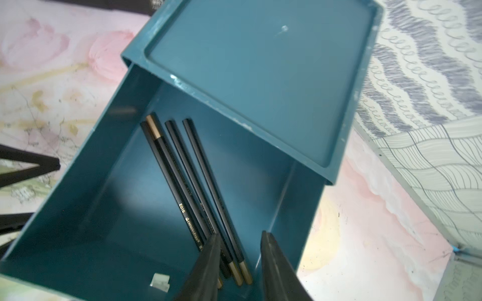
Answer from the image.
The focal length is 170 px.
The forward offset of the pulled-out drawer at pixel column 78, row 208 from the gripper's fingertips along the gripper's axis is 43 mm.
Compared with the fingertips, the pulled-out drawer at pixel column 78, row 208 sits off to the side by 138 mm left.
The black pencils at pixel column 193, row 182 lie ahead of the gripper tips, along the gripper axis, by 81 mm.
Relative to the jaws, the side-to-side position of the black pencils at pixel column 193, row 182 is 49 mm left.
